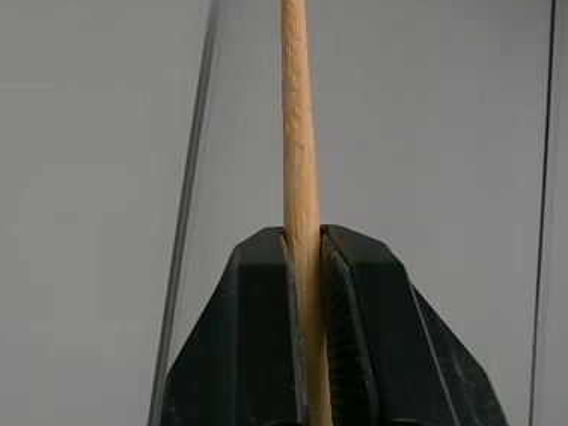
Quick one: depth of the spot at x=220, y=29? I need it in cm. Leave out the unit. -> 82.4
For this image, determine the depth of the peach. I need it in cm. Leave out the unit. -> can't see any peach
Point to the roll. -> roll not visible
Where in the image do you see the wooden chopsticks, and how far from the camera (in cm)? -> x=296, y=140, 10.7cm
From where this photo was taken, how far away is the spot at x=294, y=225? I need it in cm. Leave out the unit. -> 9.6
